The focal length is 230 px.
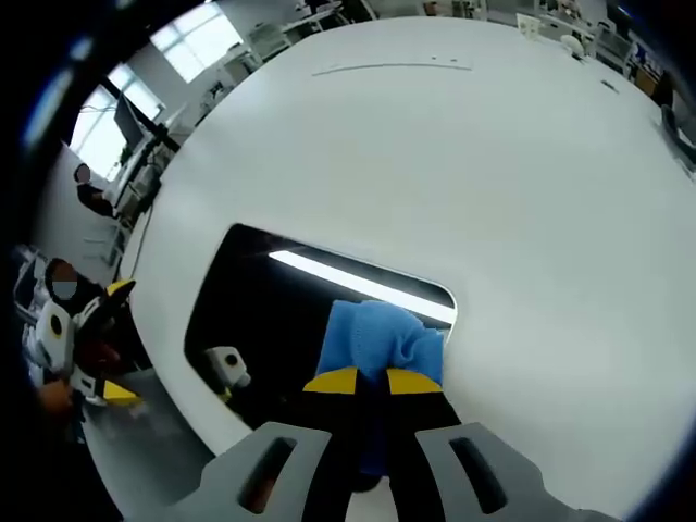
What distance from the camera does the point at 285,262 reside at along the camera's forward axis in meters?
0.176

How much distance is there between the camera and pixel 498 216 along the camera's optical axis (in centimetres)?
14.5

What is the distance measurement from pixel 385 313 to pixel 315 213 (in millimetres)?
115

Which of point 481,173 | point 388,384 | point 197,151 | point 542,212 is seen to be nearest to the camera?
point 388,384

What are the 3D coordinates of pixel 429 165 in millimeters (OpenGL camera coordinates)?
(58, 84, -176)

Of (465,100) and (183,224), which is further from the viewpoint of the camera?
(183,224)

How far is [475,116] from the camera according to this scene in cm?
18.4

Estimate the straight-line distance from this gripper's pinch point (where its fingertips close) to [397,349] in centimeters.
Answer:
2.5

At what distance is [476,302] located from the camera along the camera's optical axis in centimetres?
13.1

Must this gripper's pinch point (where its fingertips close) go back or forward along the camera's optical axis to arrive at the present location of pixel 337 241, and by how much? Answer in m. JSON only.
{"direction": "forward", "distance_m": 0.047}

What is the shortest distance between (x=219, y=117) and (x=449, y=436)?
70.7 cm

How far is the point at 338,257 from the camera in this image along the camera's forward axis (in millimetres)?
163

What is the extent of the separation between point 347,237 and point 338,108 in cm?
19.9

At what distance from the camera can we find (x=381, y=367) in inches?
4.05

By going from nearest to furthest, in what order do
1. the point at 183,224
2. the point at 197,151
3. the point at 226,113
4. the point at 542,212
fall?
the point at 542,212 < the point at 183,224 < the point at 197,151 < the point at 226,113

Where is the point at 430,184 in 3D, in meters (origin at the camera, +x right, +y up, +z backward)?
(0.056, 0.065, -0.170)

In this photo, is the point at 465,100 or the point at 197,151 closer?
the point at 465,100

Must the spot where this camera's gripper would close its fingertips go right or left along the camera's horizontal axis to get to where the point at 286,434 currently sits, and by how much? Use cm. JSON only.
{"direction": "left", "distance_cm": 3.4}

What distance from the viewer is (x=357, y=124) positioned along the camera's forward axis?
223 millimetres

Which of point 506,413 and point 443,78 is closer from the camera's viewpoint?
point 506,413

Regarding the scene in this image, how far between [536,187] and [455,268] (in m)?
0.107

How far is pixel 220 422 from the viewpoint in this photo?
150 mm

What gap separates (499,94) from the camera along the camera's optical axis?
18.9 centimetres

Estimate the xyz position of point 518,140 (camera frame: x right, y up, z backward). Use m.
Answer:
(0.154, 0.121, -0.160)

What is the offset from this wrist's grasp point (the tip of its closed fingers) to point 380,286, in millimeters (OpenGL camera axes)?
(1, 41, -19)

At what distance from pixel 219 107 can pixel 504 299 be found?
32.97 inches

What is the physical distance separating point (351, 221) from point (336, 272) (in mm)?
45
